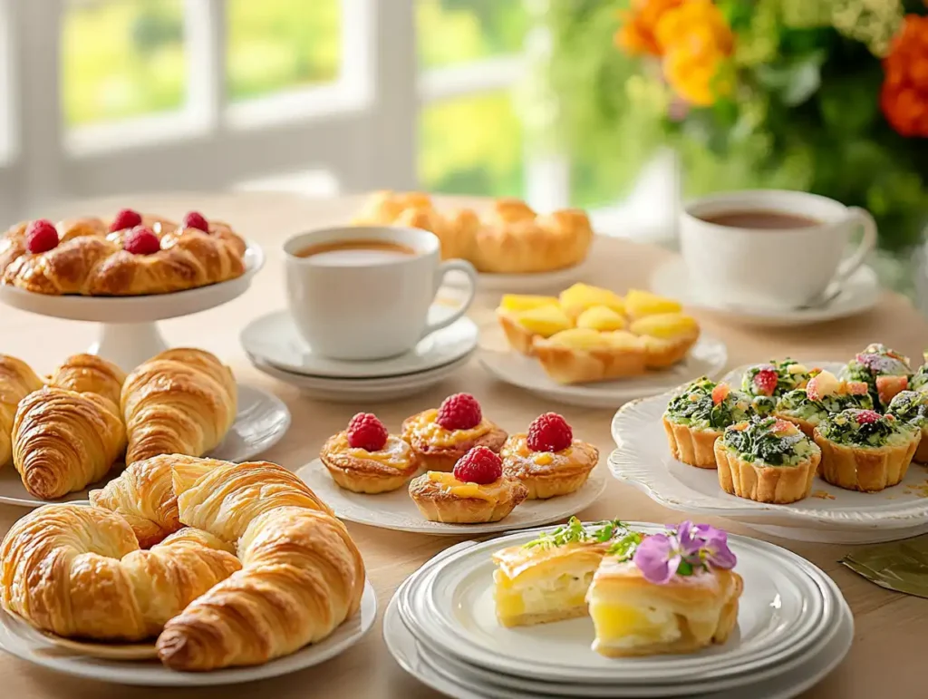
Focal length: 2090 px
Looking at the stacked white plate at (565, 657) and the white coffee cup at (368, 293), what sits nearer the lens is the stacked white plate.
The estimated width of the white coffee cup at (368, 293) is 8.3 centimeters.
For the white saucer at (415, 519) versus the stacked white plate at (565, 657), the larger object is the stacked white plate.
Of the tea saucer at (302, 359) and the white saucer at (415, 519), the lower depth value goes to the white saucer.
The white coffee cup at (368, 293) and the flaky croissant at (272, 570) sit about 37.8 centimeters from each other.
